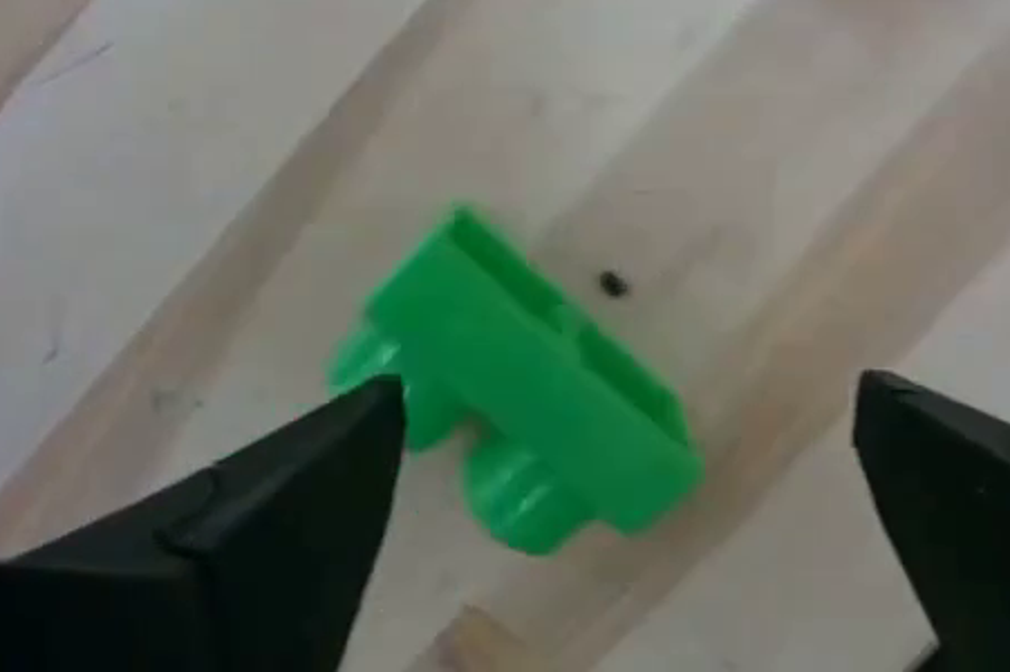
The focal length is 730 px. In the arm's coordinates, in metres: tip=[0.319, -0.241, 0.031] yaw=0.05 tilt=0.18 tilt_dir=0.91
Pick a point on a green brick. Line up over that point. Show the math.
Green brick: pixel (516, 404)
Spot straight below the gripper: (624, 382)
Gap right in the image ~ -0.018 m
Gap up in the image ~ -0.001 m
Image right, in the arm's axes = (cos(yaw), sin(yaw)) = (cos(0.05), sin(0.05)) = (0.999, 0.050)
Image up, in the arm's axes = (-sin(yaw), cos(yaw)) = (-0.050, 0.999)
Move = gap right * image right + gap up * image up = -0.018 * (0.999, 0.050) + (-0.001) * (-0.050, 0.999) = (-0.018, -0.002) m
Target = tip + move = (0.319, -0.241) + (-0.018, -0.002) = (0.301, -0.243) m
Length of the move = sqrt((-0.018)**2 + (-0.002)**2) = 0.018 m
Lined up before the move (within 0.02 m)? 0.018 < 0.02, so yes
